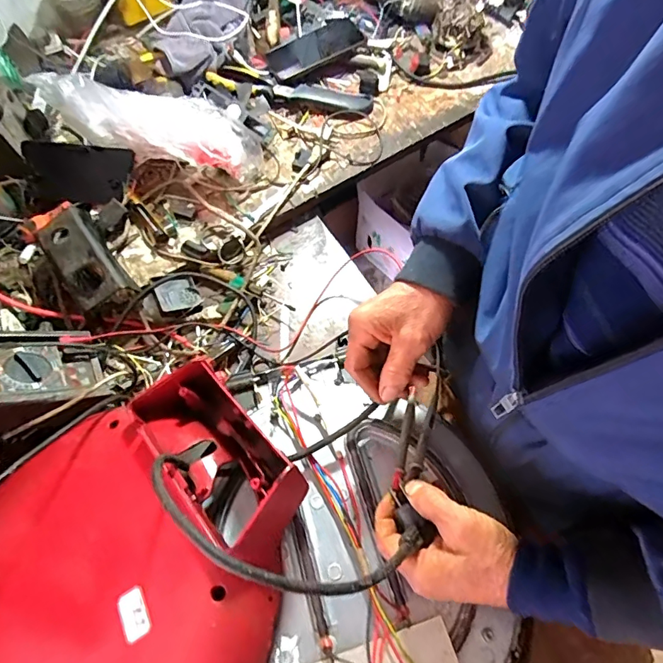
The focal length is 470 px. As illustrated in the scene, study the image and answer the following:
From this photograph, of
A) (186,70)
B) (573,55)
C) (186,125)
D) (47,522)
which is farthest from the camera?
(186,70)

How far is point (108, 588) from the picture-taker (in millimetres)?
397

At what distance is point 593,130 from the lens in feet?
0.69

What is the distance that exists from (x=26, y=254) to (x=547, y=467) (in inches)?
27.33

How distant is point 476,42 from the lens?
80.3cm

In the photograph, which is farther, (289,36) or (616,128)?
(289,36)

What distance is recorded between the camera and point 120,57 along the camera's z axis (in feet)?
2.73

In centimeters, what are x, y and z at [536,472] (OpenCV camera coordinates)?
(16.9, 11.6, 39.3)

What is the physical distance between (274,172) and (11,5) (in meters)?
0.60

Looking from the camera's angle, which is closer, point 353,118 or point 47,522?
point 47,522

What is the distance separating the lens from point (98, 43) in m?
0.80

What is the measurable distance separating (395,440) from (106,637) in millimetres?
299

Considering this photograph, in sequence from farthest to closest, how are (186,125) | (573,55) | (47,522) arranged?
(186,125), (47,522), (573,55)

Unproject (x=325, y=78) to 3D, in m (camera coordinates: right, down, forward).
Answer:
(-0.010, -0.422, 0.771)

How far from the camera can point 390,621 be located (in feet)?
1.33

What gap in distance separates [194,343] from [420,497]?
349mm

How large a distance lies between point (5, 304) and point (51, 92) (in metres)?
0.31

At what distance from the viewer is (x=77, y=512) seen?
0.44m

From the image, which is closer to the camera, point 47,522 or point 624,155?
point 624,155

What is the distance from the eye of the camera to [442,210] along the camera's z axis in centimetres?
39.8

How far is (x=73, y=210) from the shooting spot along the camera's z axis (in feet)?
1.99

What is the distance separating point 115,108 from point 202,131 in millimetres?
116

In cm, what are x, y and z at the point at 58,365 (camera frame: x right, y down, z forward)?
(-31.0, 3.8, 52.3)
